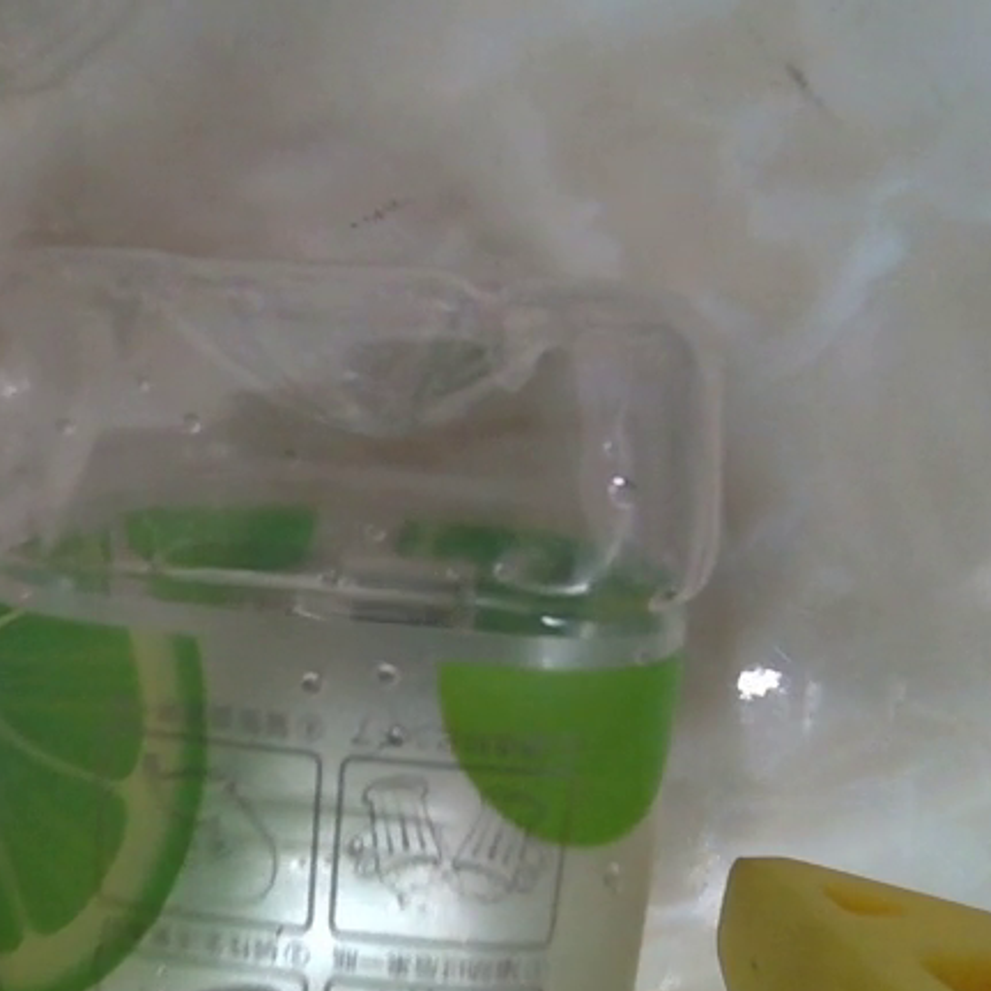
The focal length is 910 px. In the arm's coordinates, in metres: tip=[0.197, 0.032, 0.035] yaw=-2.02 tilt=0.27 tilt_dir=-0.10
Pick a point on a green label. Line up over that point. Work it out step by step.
Green label: at (323, 762)
Going straight down, the gripper lands at: (392, 786)
Gap right in the picture ~ 0.000 m
Gap up in the picture ~ 0.029 m
Picture right, in the arm's axes = (cos(yaw), sin(yaw)) = (cos(-2.02), sin(-2.02)) = (-0.434, -0.901)
Picture up, in the arm's axes = (-sin(yaw), cos(yaw)) = (0.901, -0.434)
Move = gap right * picture right + gap up * picture up = 0.000 * (-0.434, -0.901) + 0.029 * (0.901, -0.434) = (0.026, -0.013) m
Target = tip + move = (0.197, 0.032) + (0.026, -0.013) = (0.223, 0.019) m
Length of the move = sqrt(0.026**2 + (-0.013)**2) = 0.029 m
Already lined up (within 0.02 m)? 0.029 >= 0.02, so no
